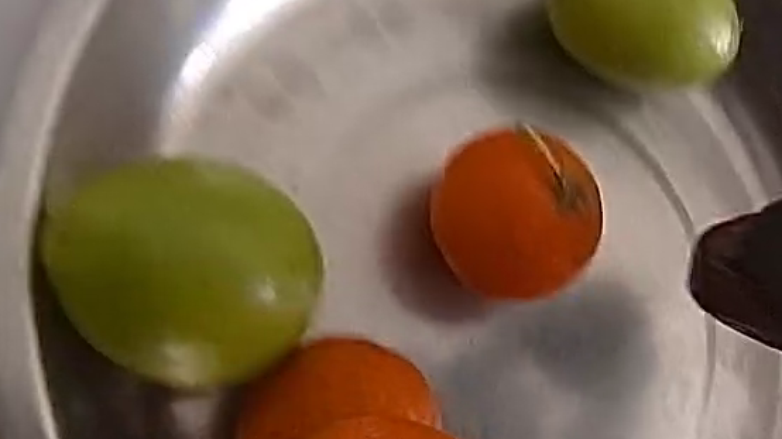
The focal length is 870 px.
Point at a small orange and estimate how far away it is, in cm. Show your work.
Pixel: (514, 212)
Edge pixels: (479, 137), (556, 291)
Span in the image = √((556 - 479)² + (291 - 137)²) = 172 px
Real span ≈ 3.4 cm
Depth = focal length · real span / span in the image = 870 · 3.4 / 172 = 17.2 cm
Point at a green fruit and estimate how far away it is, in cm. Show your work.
Pixel: (185, 270)
Edge pixels: (134, 162), (243, 380)
Span in the image = √((243 - 134)² + (380 - 162)²) = 244 px
Real span ≈ 3.8 cm
Depth = focal length · real span / span in the image = 870 · 3.8 / 244 = 13.5 cm
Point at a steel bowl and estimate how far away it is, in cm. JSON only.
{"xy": [319, 9], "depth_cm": 18.8}
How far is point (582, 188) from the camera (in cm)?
16.8
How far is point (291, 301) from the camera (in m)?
0.14
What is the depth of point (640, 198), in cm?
21.5
